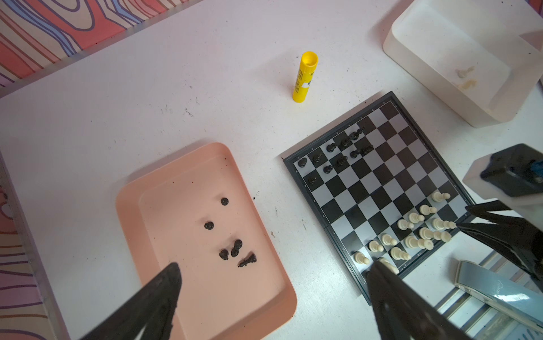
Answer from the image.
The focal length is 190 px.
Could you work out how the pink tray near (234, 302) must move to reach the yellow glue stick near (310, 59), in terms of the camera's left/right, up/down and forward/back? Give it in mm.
117 millimeters to the right, 352 millimeters up, 8 millimeters back
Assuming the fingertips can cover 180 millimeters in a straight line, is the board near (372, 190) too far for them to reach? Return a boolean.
True
